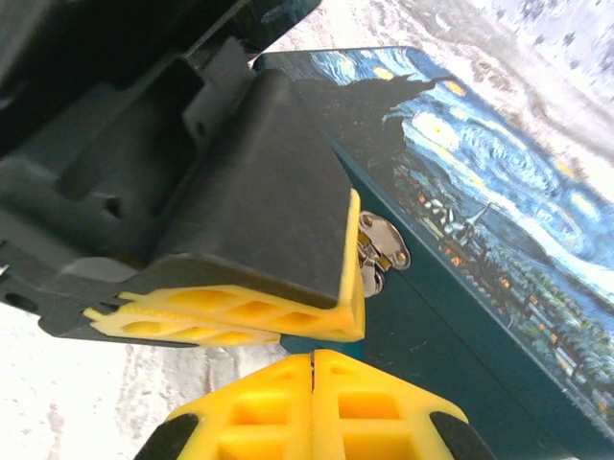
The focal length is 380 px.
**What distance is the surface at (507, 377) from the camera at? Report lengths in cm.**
11.4

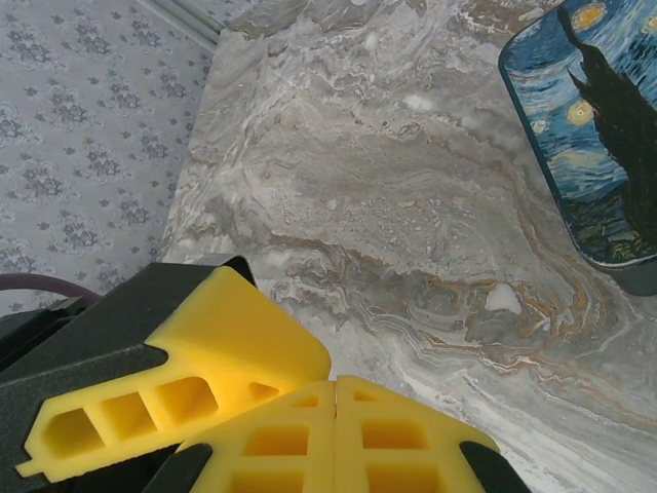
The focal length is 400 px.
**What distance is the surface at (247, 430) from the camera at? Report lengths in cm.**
6.9

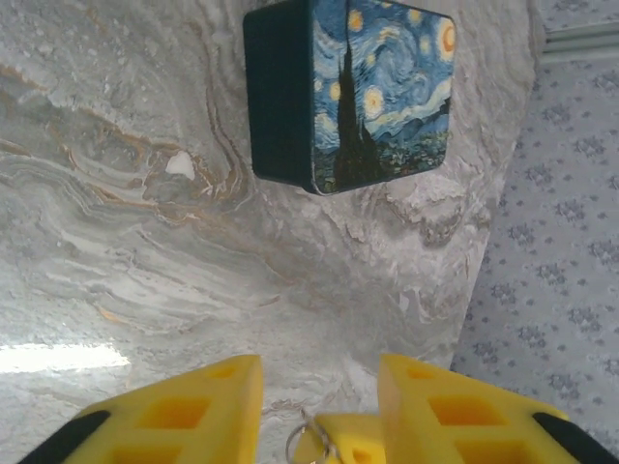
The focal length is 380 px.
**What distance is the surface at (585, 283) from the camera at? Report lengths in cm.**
62.9

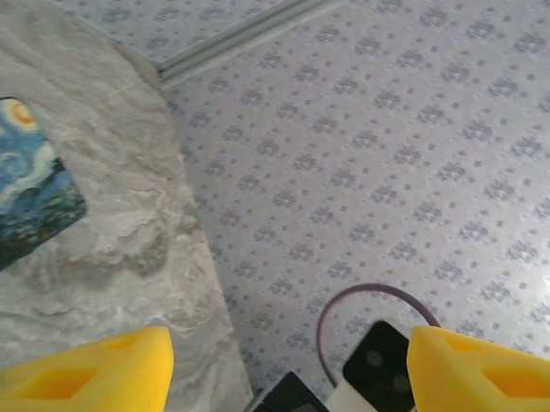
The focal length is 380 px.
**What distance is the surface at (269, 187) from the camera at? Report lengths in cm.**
79.8

